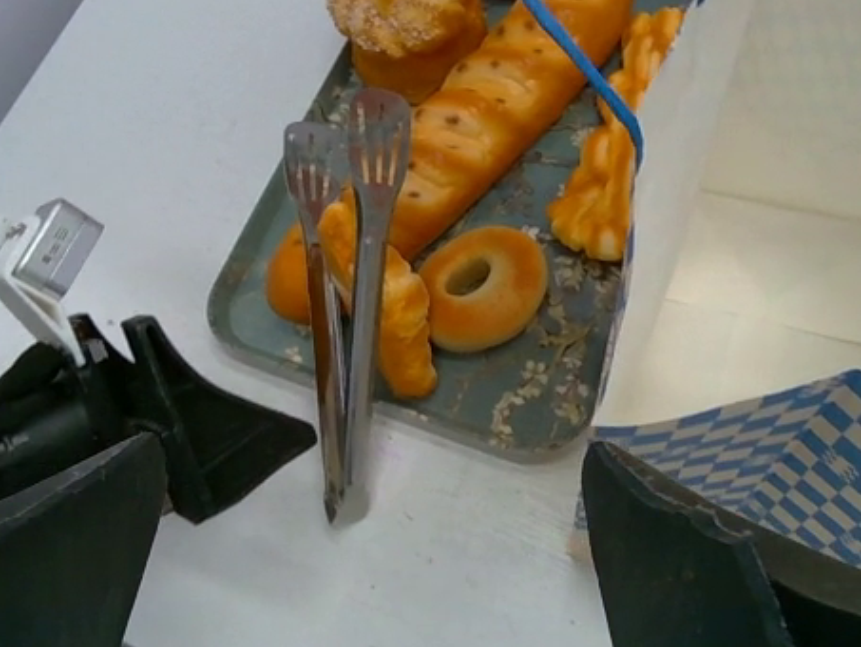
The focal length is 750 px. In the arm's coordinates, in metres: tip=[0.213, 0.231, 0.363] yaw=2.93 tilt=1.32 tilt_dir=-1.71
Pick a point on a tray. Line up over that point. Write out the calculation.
Tray: pixel (517, 398)
Going straight down, the gripper lands at: (536, 629)
Error right in the image ≈ -0.002 m
Error up in the image ≈ 0.150 m
Image right, in the arm's axes = (cos(yaw), sin(yaw)) = (cos(2.93), sin(2.93)) = (-0.978, 0.210)
Image up, in the arm's axes = (-sin(yaw), cos(yaw)) = (-0.210, -0.978)
Move = error right × image right + error up × image up = -0.002 × (-0.978, 0.210) + 0.150 × (-0.210, -0.978) = (-0.030, -0.147) m
Goal = tip + move = (0.213, 0.231) + (-0.030, -0.147) = (0.183, 0.084) m
Distance to move = √((-0.030)² + (-0.147)²) = 0.150 m
Lined up to begin with (within 0.02 m)? 0.150 ≥ 0.02, so no
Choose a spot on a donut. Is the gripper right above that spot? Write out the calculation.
Donut: pixel (487, 278)
Going straight down, the gripper lands at: (536, 629)
Error right in the image ≈ -0.015 m
Error up in the image ≈ 0.231 m
Image right, in the arm's axes = (cos(yaw), sin(yaw)) = (cos(2.93), sin(2.93)) = (-0.978, 0.210)
Image up, in the arm's axes = (-sin(yaw), cos(yaw)) = (-0.210, -0.978)
Move = error right × image right + error up × image up = -0.015 × (-0.978, 0.210) + 0.231 × (-0.210, -0.978) = (-0.034, -0.229) m
Goal = tip + move = (0.213, 0.231) + (-0.034, -0.229) = (0.179, 0.002) m
Distance to move = √((-0.034)² + (-0.229)²) = 0.232 m
Lined up (within 0.02 m)? 0.232 ≥ 0.02, so no
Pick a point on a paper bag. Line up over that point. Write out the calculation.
Paper bag: pixel (808, 364)
Going straight down, the gripper lands at: (536, 629)
Error right in the image ≈ 0.183 m
Error up in the image ≈ 0.157 m
Image right, in the arm's axes = (cos(yaw), sin(yaw)) = (cos(2.93), sin(2.93)) = (-0.978, 0.210)
Image up, in the arm's axes = (-sin(yaw), cos(yaw)) = (-0.210, -0.978)
Move = error right × image right + error up × image up = 0.183 × (-0.978, 0.210) + 0.157 × (-0.210, -0.978) = (-0.212, -0.115) m
Goal = tip + move = (0.213, 0.231) + (-0.212, -0.115) = (0.001, 0.116) m
Distance to move = √((-0.212)² + (-0.115)²) = 0.241 m
Lined up to begin with (within 0.02 m)? 0.241 ≥ 0.02, so no
